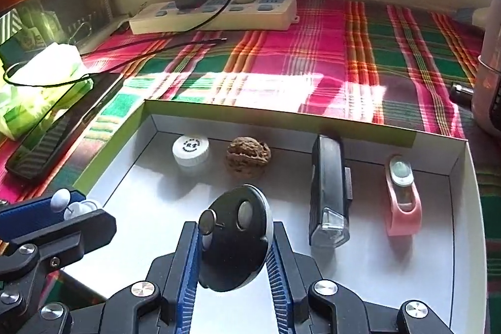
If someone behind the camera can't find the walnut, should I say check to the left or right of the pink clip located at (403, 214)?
left
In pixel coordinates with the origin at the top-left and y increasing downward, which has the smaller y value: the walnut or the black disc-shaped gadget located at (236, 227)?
the walnut
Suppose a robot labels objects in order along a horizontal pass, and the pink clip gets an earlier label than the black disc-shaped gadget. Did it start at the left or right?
right
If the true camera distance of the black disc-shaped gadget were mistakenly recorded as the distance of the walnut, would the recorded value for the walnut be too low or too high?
too low
